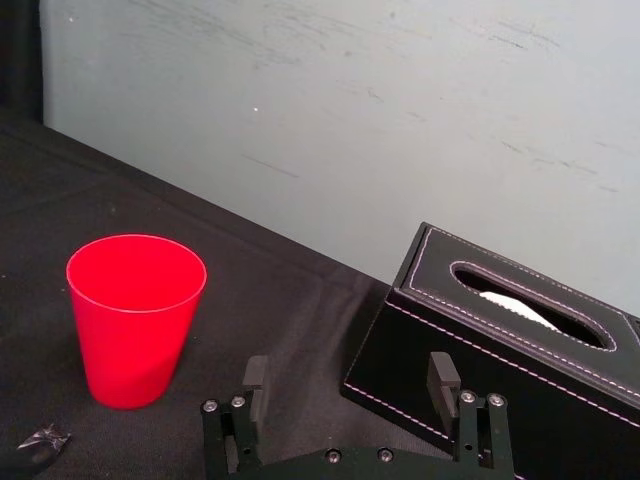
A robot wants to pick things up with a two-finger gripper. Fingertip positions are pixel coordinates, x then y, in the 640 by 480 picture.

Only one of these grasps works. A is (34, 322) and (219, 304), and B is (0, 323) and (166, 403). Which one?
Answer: A

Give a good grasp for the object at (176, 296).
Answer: [[42, 309], [218, 314]]

